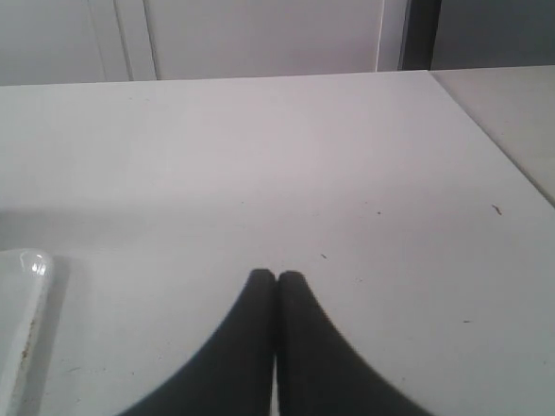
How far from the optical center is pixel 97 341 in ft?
1.05

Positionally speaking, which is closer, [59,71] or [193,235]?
[193,235]

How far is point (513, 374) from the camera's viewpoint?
11.36 inches

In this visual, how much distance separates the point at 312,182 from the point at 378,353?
200mm

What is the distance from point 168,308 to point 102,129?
32.3cm

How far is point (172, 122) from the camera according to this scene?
0.59 m

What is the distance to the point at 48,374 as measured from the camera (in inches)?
11.90

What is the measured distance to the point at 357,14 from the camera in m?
0.85

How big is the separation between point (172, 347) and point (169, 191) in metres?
0.19

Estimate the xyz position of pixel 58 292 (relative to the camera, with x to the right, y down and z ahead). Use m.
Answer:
(-0.165, 0.064, 0.358)

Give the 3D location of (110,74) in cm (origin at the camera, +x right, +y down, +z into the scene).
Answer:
(-31.8, -25.4, 87.8)

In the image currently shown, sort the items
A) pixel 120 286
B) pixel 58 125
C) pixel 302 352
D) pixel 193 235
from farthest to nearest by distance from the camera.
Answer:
pixel 58 125
pixel 193 235
pixel 120 286
pixel 302 352

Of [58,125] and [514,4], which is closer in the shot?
[58,125]

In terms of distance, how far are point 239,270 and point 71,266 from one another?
0.448ft

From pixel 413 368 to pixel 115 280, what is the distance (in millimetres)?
225

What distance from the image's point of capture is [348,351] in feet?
0.27

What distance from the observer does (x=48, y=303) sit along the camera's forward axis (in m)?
0.35

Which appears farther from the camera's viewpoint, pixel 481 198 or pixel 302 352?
pixel 481 198

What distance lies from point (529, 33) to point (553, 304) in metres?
0.67

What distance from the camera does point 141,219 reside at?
426 millimetres

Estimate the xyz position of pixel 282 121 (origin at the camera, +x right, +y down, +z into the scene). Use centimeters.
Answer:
(0.6, -10.8, 57.5)

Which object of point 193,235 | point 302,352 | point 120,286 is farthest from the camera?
point 193,235

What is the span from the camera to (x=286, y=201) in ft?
1.44
